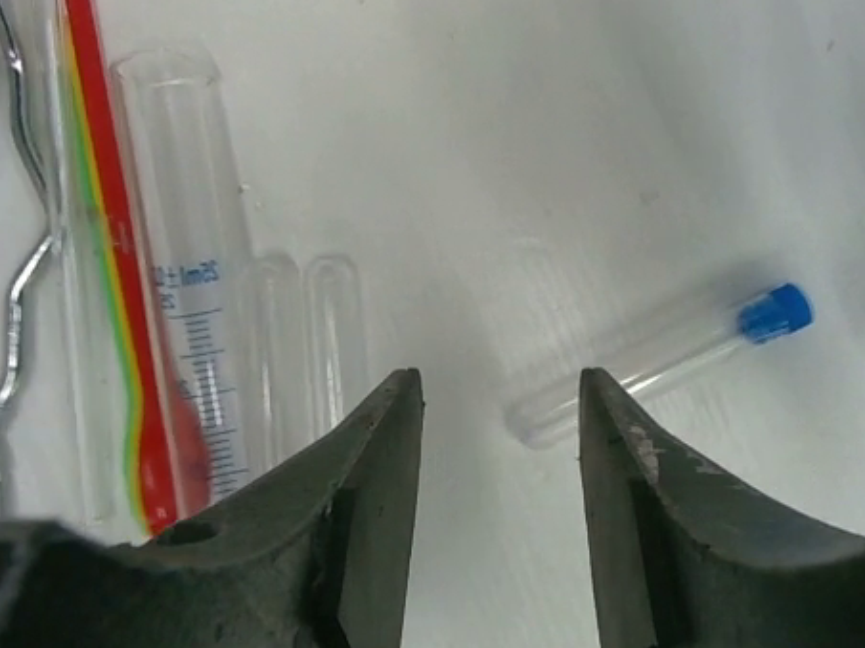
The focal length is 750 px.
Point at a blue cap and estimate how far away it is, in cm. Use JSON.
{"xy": [779, 310], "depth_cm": 19.9}
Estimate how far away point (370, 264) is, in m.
0.194
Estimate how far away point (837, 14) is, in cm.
21.3
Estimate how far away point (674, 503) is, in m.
0.082
